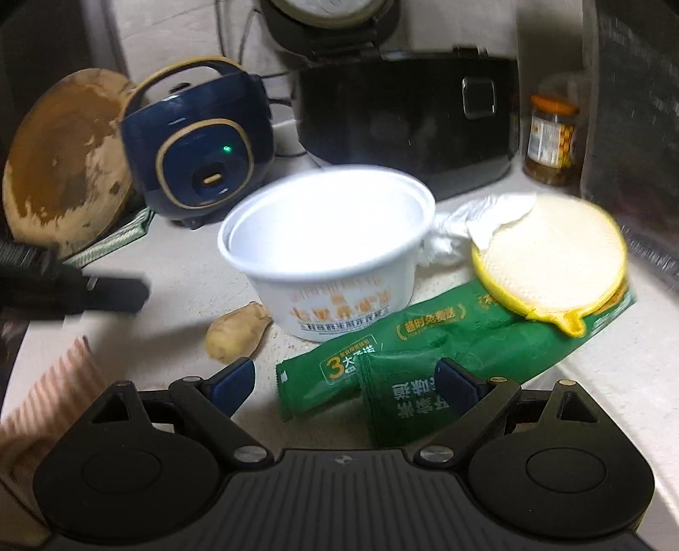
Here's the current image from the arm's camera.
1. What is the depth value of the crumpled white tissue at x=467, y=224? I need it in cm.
19.7 cm
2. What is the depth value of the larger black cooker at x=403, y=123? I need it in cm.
26.9 cm
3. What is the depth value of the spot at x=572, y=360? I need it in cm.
17.0 cm
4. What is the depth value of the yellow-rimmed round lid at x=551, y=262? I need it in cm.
16.2 cm
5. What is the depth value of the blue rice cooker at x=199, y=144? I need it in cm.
30.2 cm
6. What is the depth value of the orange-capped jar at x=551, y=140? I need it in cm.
29.4 cm
